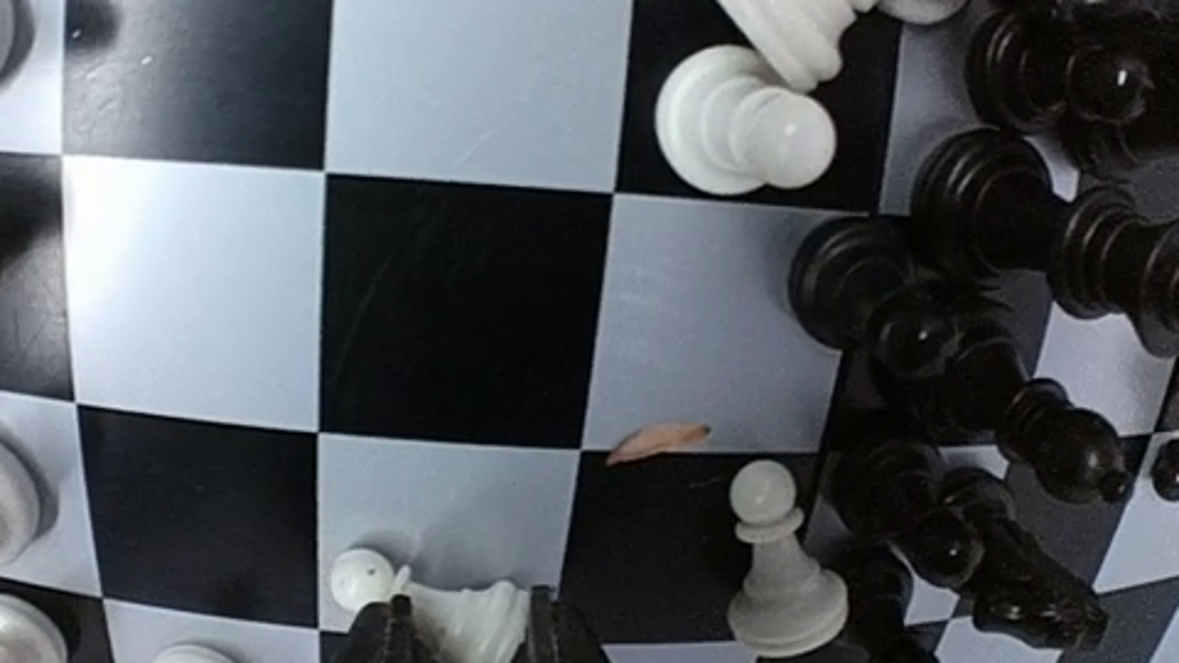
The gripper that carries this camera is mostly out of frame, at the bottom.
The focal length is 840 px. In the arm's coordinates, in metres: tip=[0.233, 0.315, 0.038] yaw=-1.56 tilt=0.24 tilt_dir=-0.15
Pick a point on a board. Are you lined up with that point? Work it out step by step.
Board: pixel (440, 35)
Where the gripper would land: (467, 614)
Error right in the picture ≈ -0.002 m
Error up in the picture ≈ 0.069 m
Picture right, in the arm's axes = (cos(yaw), sin(yaw)) = (cos(-1.56), sin(-1.56)) = (0.011, -1.000)
Picture up, in the arm's axes = (-sin(yaw), cos(yaw)) = (1.000, 0.011)
Move = error right × picture right + error up × picture up = -0.002 × (0.011, -1.000) + 0.069 × (1.000, 0.011) = (0.069, 0.003) m
Target = tip + move = (0.233, 0.315) + (0.069, 0.003) = (0.302, 0.318) m
Length of the move = √(0.069² + 0.003²) = 0.069 m
Lined up (within 0.02 m)? 0.069 ≥ 0.02, so no
